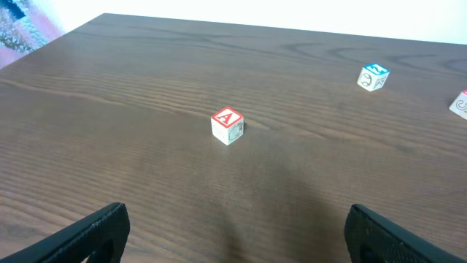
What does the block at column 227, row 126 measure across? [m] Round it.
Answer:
0.05m
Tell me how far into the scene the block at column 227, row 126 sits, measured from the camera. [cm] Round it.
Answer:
28cm
